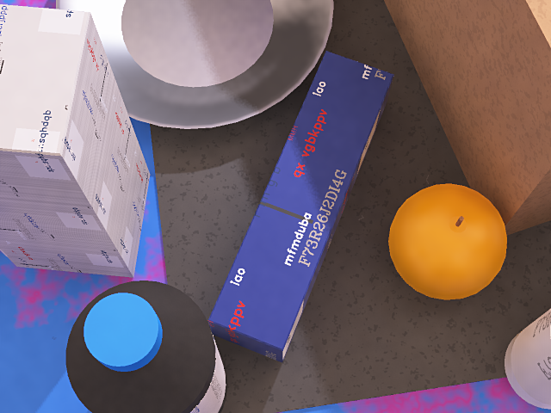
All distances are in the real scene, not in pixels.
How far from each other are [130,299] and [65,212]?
0.088 m

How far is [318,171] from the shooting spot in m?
0.503

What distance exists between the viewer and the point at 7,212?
42.4 centimetres

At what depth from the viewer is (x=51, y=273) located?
0.524 metres

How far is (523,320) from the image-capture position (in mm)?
512

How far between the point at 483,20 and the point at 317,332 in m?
0.202

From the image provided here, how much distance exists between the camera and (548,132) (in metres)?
0.410

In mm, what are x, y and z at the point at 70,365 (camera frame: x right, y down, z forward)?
(-92, 71, 384)

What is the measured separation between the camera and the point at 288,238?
0.488 metres

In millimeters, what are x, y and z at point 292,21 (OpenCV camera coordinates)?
(11, -124, 572)

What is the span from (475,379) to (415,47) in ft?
0.703

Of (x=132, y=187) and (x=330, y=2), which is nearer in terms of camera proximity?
(x=132, y=187)

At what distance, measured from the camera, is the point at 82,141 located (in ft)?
1.234

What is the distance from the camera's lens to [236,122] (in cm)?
55.7

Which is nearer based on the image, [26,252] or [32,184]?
[32,184]

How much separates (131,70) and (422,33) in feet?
0.622

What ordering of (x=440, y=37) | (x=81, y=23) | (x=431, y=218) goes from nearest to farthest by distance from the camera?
(x=81, y=23)
(x=431, y=218)
(x=440, y=37)
